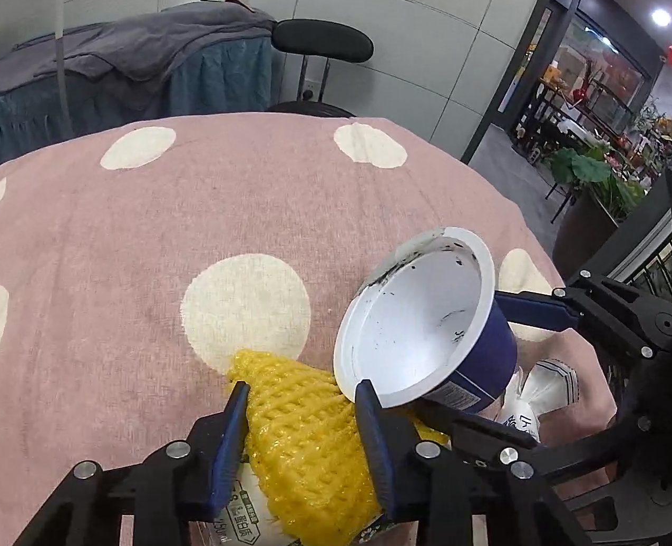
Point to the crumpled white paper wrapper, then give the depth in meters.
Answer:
(536, 397), 0.159 meters

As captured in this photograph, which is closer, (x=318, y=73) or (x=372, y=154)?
(x=372, y=154)

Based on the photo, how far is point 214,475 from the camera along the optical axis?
65 mm

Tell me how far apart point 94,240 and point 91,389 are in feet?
0.318

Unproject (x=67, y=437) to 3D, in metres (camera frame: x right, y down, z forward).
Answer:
(-0.124, 0.074, 0.096)

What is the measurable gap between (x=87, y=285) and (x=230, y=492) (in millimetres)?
146

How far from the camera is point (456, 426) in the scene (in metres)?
0.108

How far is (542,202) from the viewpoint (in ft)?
8.104

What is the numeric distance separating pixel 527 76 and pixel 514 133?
0.818m

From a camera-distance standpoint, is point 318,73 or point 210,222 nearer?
point 210,222

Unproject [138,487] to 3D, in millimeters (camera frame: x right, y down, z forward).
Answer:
(-45, 49, 52)

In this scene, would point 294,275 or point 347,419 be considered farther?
point 294,275

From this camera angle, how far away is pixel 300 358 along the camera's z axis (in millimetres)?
158

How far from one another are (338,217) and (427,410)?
0.130m

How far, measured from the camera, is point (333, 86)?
3.379 ft

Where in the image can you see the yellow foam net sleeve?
(310,455)

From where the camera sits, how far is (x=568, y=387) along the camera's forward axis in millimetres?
153

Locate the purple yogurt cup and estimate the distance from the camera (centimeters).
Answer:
(478, 371), 10.7 centimeters

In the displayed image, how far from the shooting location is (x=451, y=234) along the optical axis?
0.130 m

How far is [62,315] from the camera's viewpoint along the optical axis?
0.431 ft
